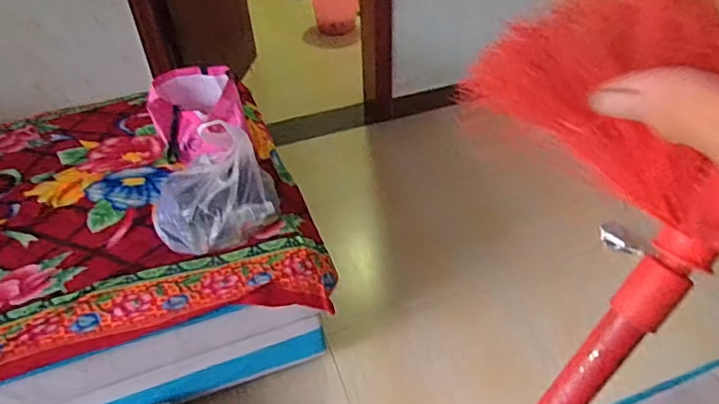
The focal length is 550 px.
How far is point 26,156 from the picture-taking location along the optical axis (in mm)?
1795

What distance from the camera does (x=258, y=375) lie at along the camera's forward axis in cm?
154.1

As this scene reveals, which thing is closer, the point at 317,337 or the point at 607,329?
the point at 607,329

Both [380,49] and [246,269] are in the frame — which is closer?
[246,269]

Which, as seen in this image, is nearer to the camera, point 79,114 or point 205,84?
point 205,84

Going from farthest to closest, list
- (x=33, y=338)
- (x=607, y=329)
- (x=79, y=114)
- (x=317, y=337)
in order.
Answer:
1. (x=79, y=114)
2. (x=317, y=337)
3. (x=33, y=338)
4. (x=607, y=329)

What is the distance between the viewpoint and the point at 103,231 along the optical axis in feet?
4.92

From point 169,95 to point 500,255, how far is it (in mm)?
1205

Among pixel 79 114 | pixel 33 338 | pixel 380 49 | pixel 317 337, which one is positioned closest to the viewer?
pixel 33 338

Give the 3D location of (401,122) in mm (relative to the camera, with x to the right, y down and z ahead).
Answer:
(171, -321, 2219)

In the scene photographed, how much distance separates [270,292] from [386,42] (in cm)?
142.6

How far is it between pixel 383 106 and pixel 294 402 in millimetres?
1413

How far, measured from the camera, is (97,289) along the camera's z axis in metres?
1.34

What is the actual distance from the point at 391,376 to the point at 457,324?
259mm

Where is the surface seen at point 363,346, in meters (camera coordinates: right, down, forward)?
(0.013, 0.441, 1.674)

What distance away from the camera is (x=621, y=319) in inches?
11.00

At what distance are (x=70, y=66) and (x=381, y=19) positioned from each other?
4.025 ft

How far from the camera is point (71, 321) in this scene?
1.28 metres

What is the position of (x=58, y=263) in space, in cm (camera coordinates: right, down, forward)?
(-76.2, 15.6, 139.2)

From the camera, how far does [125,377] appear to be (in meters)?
1.31

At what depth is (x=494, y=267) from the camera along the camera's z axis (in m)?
1.86

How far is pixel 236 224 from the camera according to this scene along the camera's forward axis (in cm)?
139.9

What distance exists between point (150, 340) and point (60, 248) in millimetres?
403
